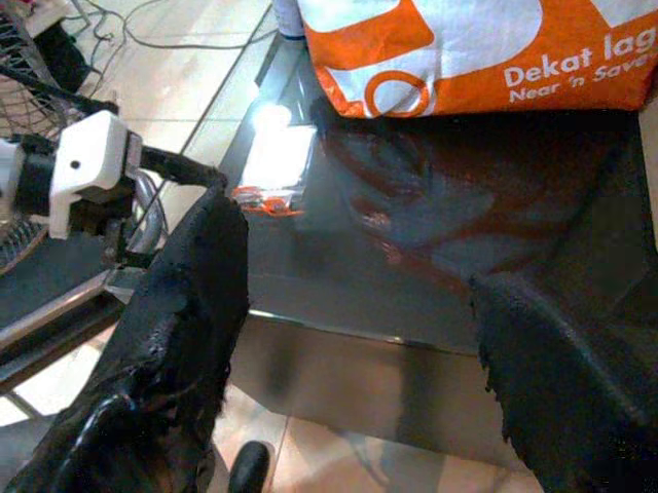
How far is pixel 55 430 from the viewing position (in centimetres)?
5.5

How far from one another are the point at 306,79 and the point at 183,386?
449 millimetres

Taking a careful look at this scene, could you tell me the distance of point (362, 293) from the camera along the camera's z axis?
301 millimetres

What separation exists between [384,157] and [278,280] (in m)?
0.150

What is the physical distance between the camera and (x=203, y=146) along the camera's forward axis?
0.428 m

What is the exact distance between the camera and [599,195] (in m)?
0.308

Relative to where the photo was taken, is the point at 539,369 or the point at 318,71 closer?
the point at 539,369

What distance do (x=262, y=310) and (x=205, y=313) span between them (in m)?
0.238

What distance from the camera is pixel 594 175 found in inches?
12.53

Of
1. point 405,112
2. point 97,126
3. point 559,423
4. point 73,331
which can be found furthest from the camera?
point 73,331

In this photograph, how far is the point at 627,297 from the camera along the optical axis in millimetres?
263

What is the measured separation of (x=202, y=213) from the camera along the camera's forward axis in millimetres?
82

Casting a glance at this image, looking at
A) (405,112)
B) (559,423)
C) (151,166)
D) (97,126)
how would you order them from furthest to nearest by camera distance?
(405,112) > (151,166) > (97,126) > (559,423)

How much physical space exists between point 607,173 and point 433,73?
15.6cm

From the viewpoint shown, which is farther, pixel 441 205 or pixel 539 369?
pixel 441 205

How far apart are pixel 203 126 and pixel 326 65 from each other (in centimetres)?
15.9

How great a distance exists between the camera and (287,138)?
0.407 meters

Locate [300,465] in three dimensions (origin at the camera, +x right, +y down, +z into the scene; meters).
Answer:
(-0.045, 0.407, 0.741)

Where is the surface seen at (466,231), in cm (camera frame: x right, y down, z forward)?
(10.8, -0.8, 31.4)

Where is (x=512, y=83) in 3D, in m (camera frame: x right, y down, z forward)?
(0.144, -0.122, 0.313)

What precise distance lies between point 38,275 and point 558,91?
25.64 inches

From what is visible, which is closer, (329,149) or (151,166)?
(151,166)

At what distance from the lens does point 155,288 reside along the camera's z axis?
0.221ft
